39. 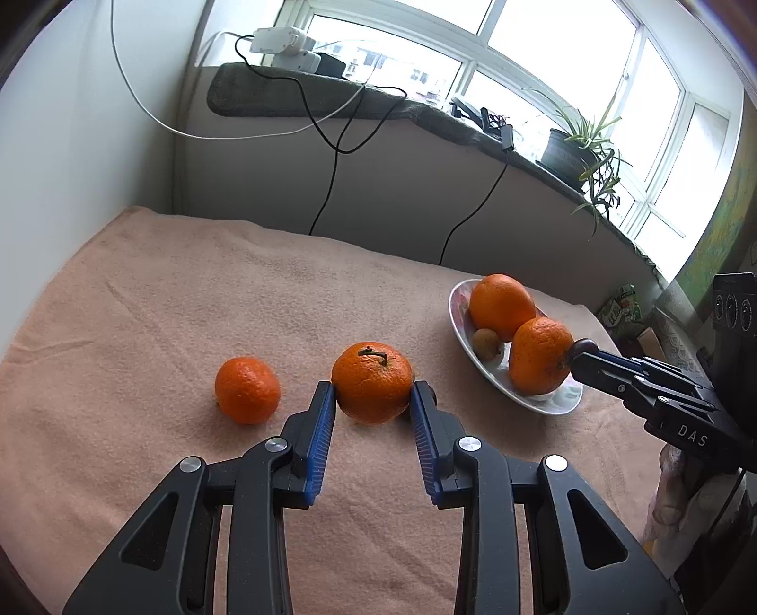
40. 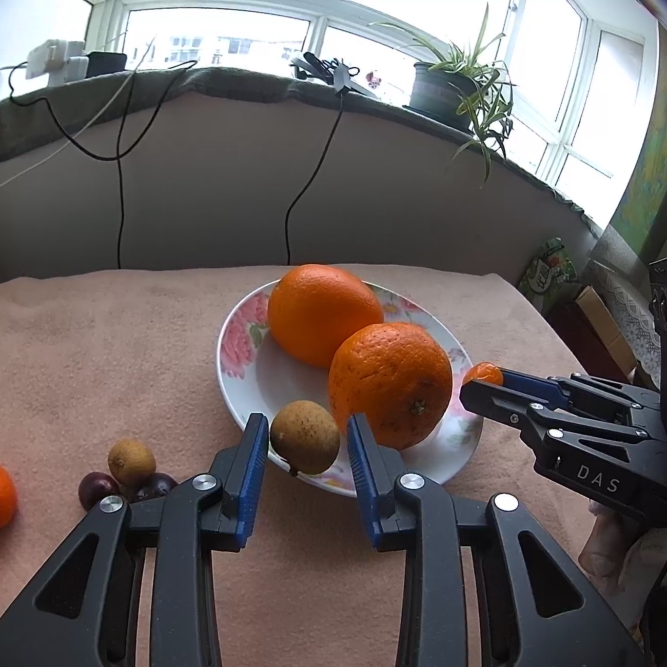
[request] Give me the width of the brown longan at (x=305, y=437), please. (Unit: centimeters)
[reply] approx. 2.5 centimeters
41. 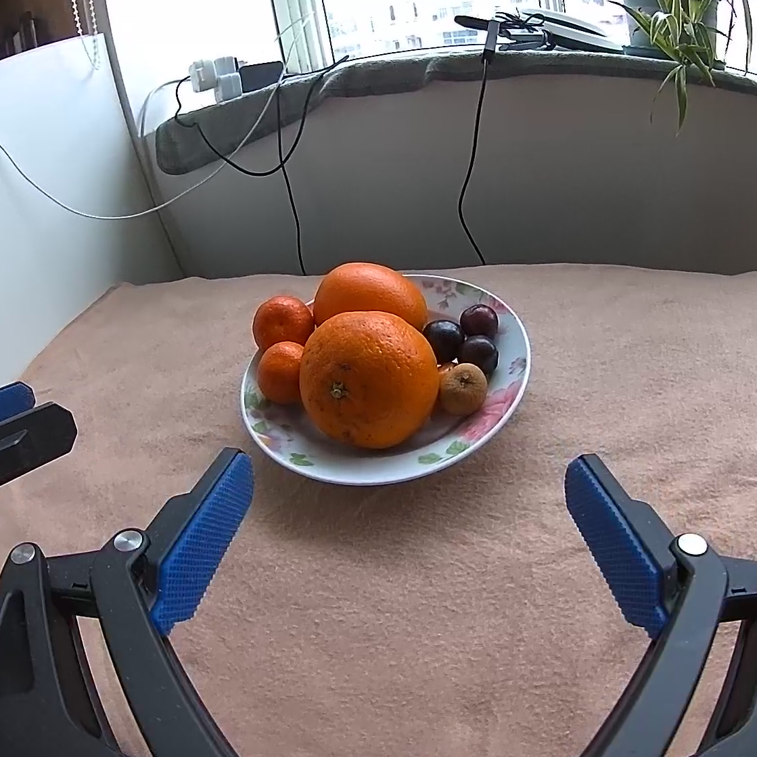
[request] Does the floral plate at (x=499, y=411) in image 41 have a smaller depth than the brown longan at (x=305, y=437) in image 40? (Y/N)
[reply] N
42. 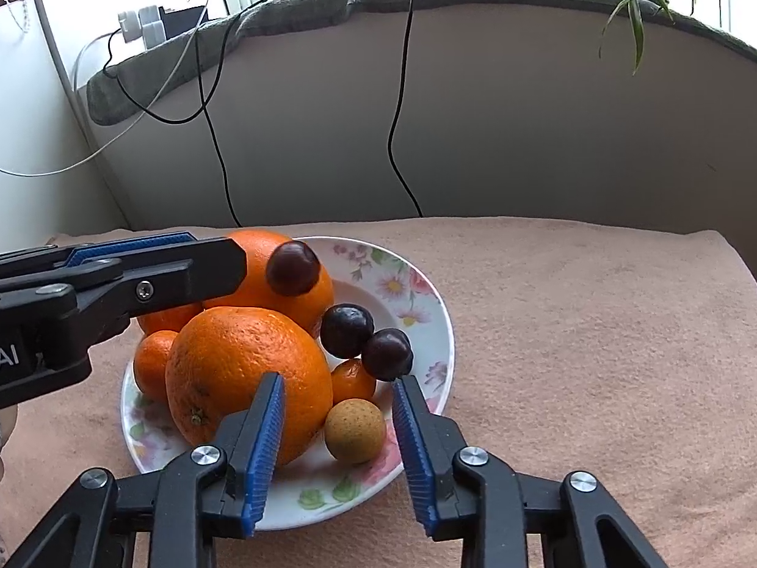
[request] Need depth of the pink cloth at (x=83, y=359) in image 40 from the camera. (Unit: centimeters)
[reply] approx. 18.0 centimeters
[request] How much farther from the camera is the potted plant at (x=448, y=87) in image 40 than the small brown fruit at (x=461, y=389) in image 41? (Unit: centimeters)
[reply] 15.1 centimeters
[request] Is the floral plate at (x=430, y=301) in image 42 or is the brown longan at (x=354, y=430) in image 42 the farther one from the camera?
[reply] the floral plate
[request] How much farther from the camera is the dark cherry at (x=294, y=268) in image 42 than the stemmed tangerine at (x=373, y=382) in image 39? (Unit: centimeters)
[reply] 5.2 centimeters
